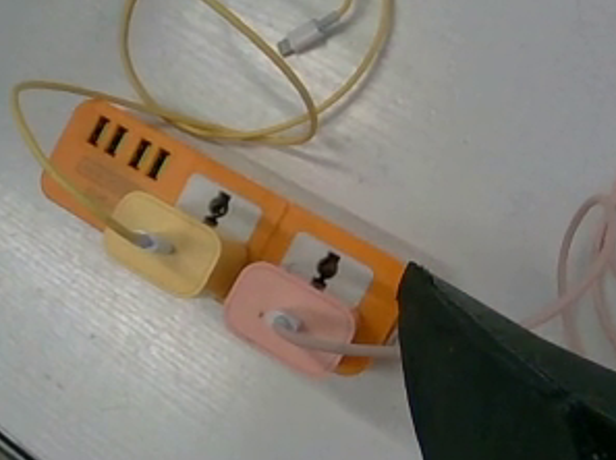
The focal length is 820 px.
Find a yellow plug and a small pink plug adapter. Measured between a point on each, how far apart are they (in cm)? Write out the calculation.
Yellow plug: pixel (196, 262), depth ≈ 28.4 cm
Small pink plug adapter: pixel (268, 293), depth ≈ 27.5 cm
Difference in the image plane ≈ 2.6 cm
Depth difference = 28.4 − 27.5 = 0.9 cm
Distance = √(difference in the image plane² + depth difference²) = √(2.6² + 0.9²) = 2.8 cm
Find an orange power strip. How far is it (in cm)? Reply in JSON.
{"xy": [113, 154], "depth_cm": 34.8}
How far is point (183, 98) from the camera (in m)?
0.37
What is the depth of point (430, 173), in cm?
33.5
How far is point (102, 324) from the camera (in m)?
0.37
